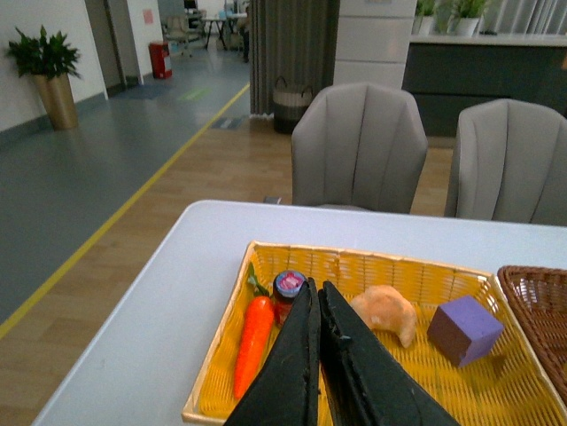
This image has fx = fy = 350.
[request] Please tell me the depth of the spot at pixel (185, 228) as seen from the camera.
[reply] 75.4 centimetres
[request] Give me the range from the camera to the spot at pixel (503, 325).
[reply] 46.5 centimetres
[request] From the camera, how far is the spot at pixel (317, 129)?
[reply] 103.7 centimetres
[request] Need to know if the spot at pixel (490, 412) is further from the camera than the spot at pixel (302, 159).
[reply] no
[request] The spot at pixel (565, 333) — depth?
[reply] 50.5 centimetres
